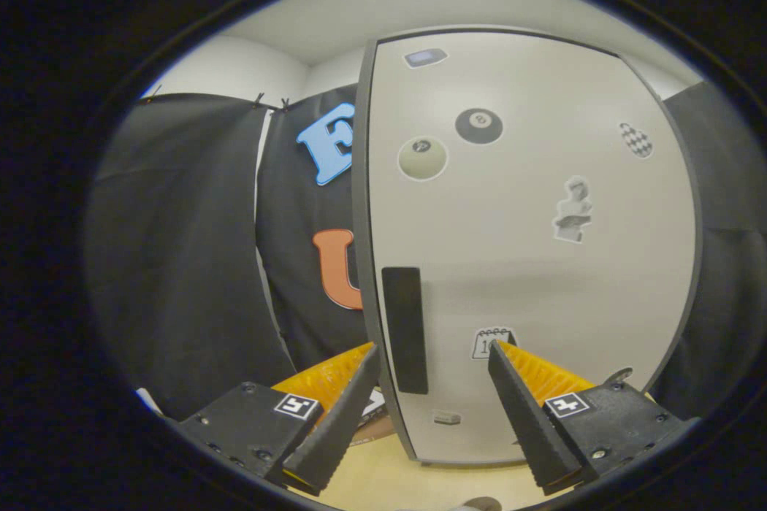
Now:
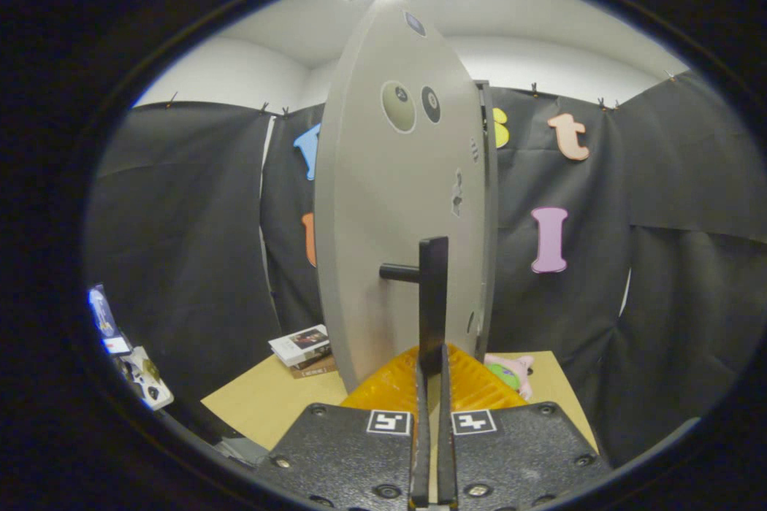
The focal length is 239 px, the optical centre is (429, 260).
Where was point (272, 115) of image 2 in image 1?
[268, 109]
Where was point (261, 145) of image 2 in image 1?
[256, 145]
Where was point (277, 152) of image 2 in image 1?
[276, 153]
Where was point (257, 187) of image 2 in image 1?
[254, 191]
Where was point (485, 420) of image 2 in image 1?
on the gripper
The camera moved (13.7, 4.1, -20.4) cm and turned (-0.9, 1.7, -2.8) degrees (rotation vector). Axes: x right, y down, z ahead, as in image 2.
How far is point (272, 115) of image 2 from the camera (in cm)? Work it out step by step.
Same point in image 1: (268, 109)
Lens distortion: too large to triangulate
Estimated depth ~ 98.4 cm
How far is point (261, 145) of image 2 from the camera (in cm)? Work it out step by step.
Same point in image 1: (256, 145)
Lens distortion: too large to triangulate
Estimated depth ~ 98.1 cm
